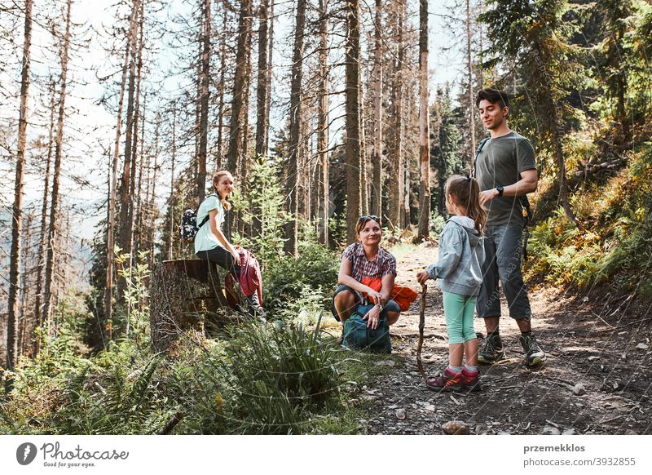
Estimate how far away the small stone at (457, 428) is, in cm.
197.7
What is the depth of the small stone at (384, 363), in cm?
295.4
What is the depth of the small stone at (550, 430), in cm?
198.7
